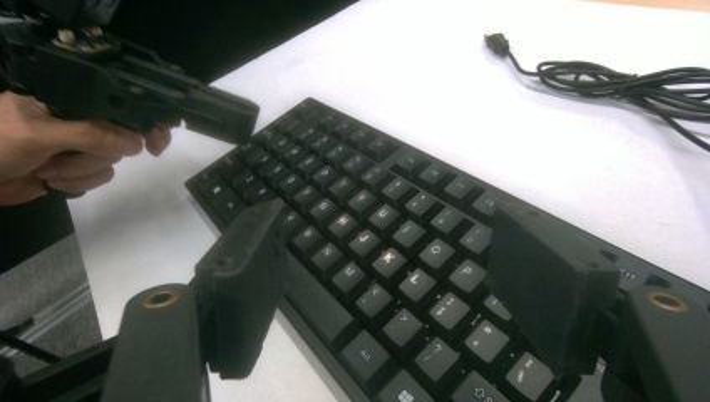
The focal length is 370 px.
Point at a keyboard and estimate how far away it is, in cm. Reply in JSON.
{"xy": [396, 314], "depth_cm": 16.6}
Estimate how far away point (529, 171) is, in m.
0.228
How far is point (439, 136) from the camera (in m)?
0.271
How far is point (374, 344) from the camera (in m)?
0.156
